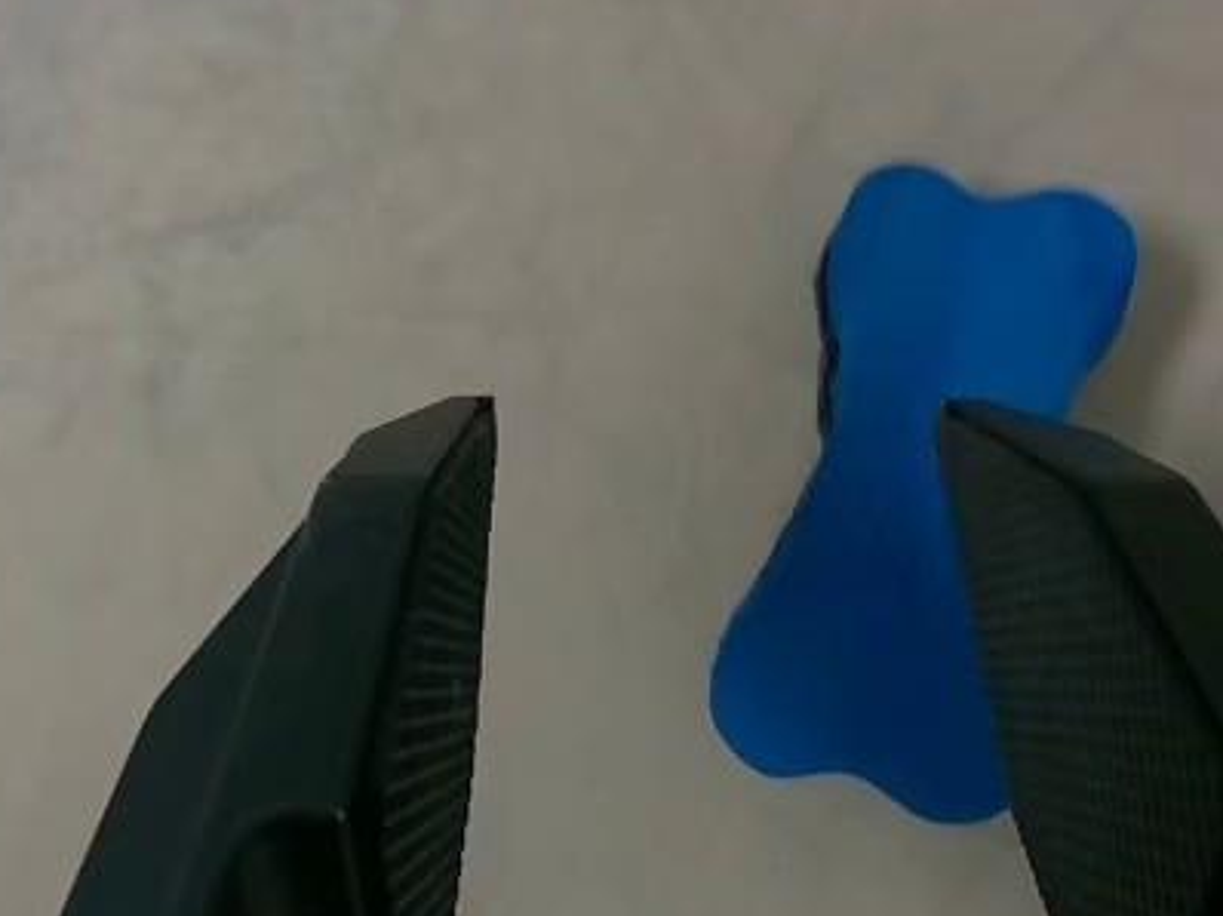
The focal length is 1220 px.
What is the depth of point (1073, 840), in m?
0.077
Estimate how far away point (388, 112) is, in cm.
18.0
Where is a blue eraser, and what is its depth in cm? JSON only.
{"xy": [960, 293], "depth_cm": 14.8}
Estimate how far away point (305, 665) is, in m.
0.065
